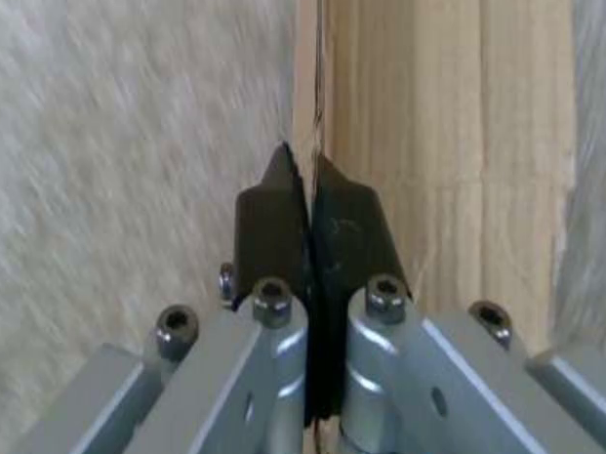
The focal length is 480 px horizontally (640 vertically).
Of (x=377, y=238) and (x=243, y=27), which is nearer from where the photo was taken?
(x=377, y=238)

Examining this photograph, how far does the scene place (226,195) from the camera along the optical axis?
0.752ft

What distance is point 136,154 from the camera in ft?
0.80

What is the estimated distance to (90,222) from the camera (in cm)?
23.7

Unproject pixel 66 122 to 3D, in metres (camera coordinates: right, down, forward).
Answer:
(-0.136, -0.045, 0.257)

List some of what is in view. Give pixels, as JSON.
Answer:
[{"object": "brown cardboard strip", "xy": [441, 71]}]

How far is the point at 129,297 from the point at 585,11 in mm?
238

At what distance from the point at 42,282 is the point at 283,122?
13.7cm

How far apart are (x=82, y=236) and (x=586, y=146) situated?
238mm

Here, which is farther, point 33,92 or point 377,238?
point 33,92

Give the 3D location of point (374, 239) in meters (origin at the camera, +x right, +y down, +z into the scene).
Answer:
(0.016, 0.002, 0.111)

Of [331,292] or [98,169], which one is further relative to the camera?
[98,169]

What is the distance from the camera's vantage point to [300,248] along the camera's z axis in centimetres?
10.7

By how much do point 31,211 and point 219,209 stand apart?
0.11 metres

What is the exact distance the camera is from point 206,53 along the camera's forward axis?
0.26m

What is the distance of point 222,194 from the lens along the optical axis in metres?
0.23

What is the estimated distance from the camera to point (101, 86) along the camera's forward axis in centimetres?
26.0

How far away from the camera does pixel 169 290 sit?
0.22 metres
